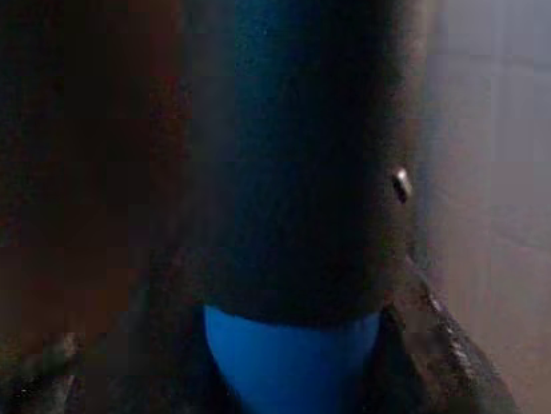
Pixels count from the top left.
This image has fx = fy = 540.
Operator: For this image, determine the depth of the point located at (x=295, y=401). Answer in a sentence.
Robot: The image puts the point located at (x=295, y=401) at a depth of 0.062 m.
Operator: Measured from the camera, is the spot at pixel (x=479, y=377) farther than the spot at pixel (x=480, y=26)? Reply YES or NO.
Robot: NO
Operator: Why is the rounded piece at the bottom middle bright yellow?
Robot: It isn't yellow; it's blue.
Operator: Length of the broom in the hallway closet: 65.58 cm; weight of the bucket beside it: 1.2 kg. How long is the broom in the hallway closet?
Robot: 65.58 cm
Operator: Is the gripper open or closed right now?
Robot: Can't tell; it's too dark and close-up.
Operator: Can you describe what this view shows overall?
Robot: It's a dim, blurry close-up dominated by a dark, upright shape with a smooth, bright blue rounded part below it. The left side is very dark with a brownish tint, while a pale greyish surface with faint lines fills the right side.
